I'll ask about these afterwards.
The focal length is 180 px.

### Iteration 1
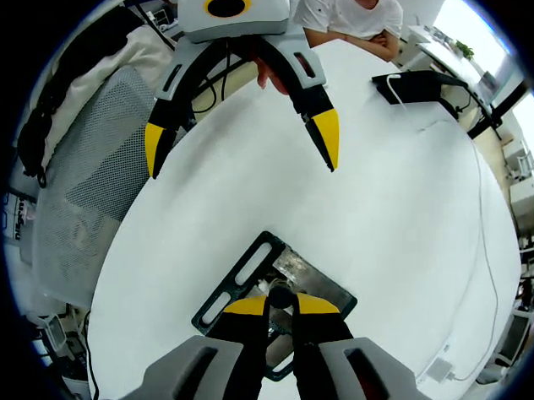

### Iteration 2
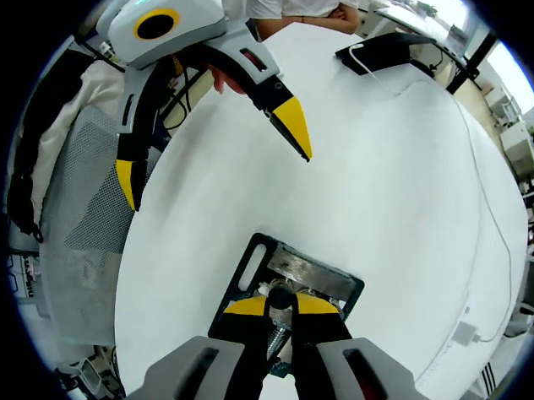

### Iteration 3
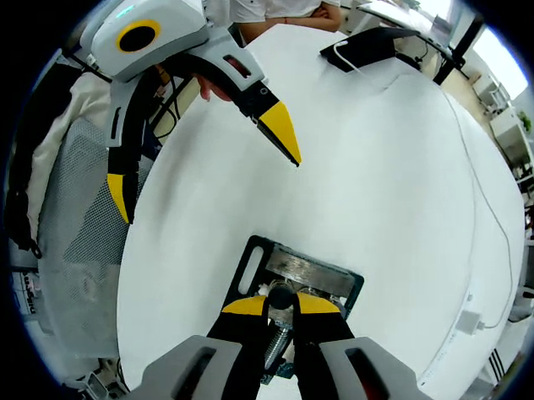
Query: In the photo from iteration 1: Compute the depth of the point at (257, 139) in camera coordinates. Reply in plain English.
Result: I'd estimate 8.9 in.
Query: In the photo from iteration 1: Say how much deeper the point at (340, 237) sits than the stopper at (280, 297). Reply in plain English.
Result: 2.8 in more distance.
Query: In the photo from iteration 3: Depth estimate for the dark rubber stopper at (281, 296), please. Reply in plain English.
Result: It's 4.5 in away.
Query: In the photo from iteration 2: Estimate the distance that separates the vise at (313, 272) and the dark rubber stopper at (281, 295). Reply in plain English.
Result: Roughly 1.5 in.
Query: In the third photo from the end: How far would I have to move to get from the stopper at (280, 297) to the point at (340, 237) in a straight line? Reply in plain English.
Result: 4.2 in or so.
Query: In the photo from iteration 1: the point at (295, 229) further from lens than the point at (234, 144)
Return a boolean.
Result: False
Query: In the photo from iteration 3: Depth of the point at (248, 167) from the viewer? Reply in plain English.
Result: 8.3 in from the camera.
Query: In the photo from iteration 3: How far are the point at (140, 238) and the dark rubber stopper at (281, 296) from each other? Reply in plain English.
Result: Around 8.4 in.
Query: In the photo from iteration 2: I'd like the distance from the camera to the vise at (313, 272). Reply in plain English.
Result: Looks like 5.4 in.
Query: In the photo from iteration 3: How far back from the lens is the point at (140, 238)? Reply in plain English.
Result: The camera is 8.1 in from the point at (140, 238).
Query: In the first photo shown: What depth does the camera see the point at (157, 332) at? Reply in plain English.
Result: Roughly 6.5 in.
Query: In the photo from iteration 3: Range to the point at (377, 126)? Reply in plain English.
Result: I'd say 8.2 in.
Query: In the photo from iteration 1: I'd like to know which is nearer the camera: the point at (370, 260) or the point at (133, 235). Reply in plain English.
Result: The point at (370, 260) is nearer.
